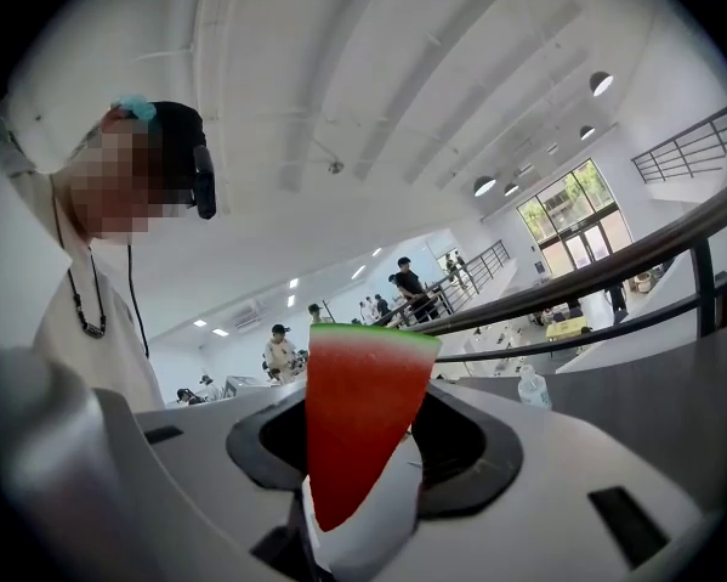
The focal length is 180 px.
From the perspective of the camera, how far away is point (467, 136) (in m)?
3.045

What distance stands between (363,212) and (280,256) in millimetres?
1834

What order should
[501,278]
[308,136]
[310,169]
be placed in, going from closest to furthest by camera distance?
[308,136] → [310,169] → [501,278]

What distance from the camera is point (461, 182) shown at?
473.9 cm

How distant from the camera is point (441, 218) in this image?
4.537m

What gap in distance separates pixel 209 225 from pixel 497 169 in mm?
7423

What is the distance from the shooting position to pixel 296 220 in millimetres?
2758

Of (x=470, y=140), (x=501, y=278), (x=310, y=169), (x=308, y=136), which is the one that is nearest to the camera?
(x=308, y=136)

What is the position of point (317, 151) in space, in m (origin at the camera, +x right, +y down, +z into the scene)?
(-0.698, -2.058, 2.303)

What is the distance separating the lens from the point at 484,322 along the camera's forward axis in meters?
0.647

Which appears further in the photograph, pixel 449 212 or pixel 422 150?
pixel 449 212

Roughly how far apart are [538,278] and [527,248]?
3.850ft

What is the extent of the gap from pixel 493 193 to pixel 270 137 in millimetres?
6867

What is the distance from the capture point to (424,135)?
9.529 ft

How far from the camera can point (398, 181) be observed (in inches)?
159.67

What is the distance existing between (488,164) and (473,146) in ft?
3.934

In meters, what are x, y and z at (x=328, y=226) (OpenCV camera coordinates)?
(-0.599, -1.088, 2.994)

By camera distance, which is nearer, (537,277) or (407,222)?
(407,222)

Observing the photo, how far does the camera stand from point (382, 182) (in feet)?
12.624

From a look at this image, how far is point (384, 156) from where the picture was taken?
310.9 centimetres

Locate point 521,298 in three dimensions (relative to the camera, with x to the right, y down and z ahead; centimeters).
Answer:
(53.7, 2.4, 50.5)

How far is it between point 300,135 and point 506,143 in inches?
204.79

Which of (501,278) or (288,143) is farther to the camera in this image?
(501,278)
